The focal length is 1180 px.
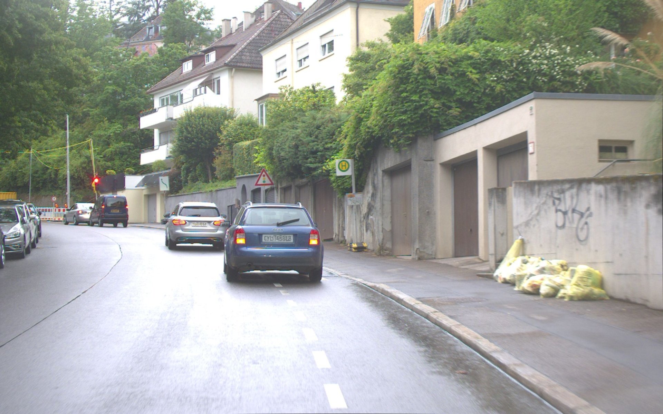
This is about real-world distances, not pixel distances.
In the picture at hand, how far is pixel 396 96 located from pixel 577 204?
1233cm

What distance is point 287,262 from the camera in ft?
66.7

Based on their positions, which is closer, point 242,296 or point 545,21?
point 242,296

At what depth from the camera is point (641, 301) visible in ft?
46.2

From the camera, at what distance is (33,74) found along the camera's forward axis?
117 ft

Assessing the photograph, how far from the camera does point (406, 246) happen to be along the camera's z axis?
3133cm

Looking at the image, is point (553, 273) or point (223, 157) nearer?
point (553, 273)

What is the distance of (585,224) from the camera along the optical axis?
16.4m

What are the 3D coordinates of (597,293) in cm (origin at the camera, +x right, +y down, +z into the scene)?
(338, 113, 1490)

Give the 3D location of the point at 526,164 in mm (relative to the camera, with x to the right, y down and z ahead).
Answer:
(3855, -750, 23087)

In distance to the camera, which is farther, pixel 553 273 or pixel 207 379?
pixel 553 273

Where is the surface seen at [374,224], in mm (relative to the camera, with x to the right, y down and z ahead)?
(1305, 627, 34324)

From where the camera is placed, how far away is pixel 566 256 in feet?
56.4

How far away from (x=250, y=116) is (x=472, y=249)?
40.4m

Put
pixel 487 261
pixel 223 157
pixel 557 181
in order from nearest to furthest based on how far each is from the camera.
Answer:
pixel 557 181 < pixel 487 261 < pixel 223 157

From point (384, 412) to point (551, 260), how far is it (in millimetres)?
9209

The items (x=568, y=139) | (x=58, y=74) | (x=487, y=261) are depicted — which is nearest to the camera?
(x=568, y=139)

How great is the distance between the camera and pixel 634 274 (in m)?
14.3

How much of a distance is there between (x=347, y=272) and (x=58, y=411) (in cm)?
1609

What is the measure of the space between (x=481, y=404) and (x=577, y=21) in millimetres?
22118

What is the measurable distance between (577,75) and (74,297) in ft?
48.5

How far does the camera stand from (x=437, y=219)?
27851mm

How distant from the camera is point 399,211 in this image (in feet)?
105
